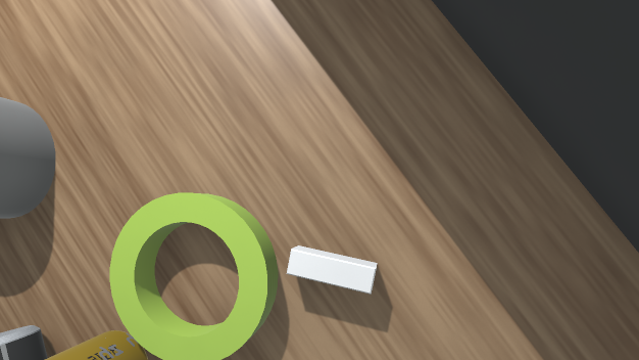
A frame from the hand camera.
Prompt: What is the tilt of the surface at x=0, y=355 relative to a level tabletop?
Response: roughly 69°

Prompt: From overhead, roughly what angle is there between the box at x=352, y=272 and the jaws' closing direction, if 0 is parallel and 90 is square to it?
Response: roughly 11°

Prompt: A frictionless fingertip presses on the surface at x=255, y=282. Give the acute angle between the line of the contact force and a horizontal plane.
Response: roughly 90°

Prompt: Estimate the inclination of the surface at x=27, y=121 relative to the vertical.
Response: roughly 0°

